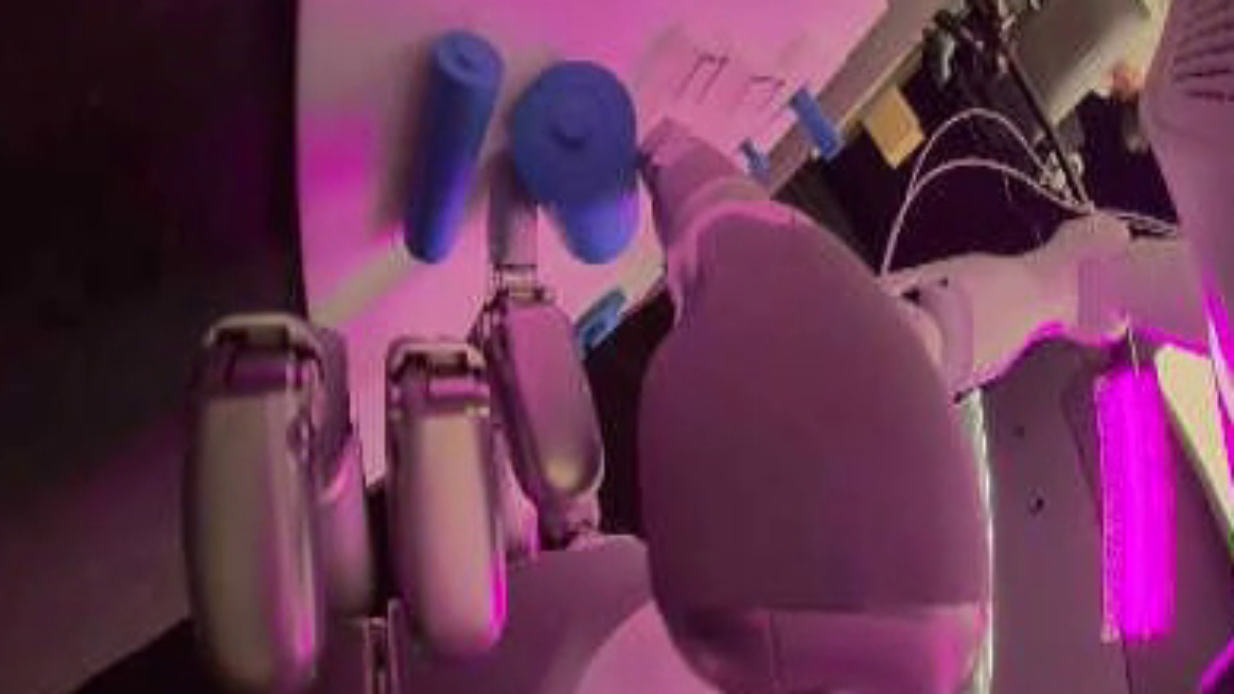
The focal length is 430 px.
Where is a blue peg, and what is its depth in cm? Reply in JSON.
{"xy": [450, 135], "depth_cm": 8.2}
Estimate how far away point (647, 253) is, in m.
0.337
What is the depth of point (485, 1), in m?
0.079
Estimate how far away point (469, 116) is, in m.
0.080
